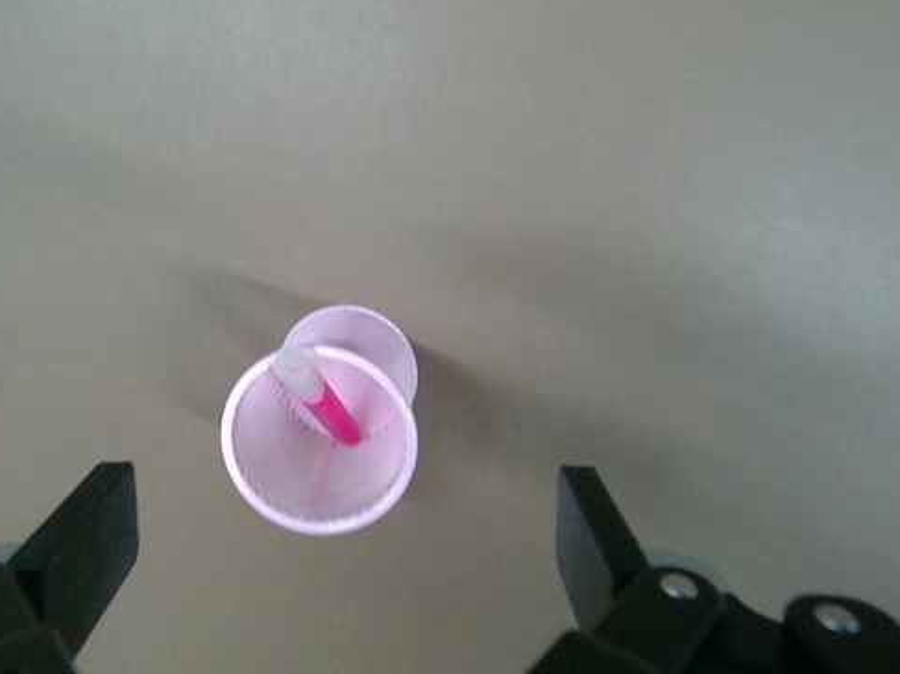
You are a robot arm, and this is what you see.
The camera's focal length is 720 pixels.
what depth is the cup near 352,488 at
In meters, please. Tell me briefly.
The cup near 352,488 sits 0.355 m from the camera.
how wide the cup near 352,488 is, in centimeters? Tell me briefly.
A gripper closing on the cup near 352,488 needs an opening of about 11.8 cm.
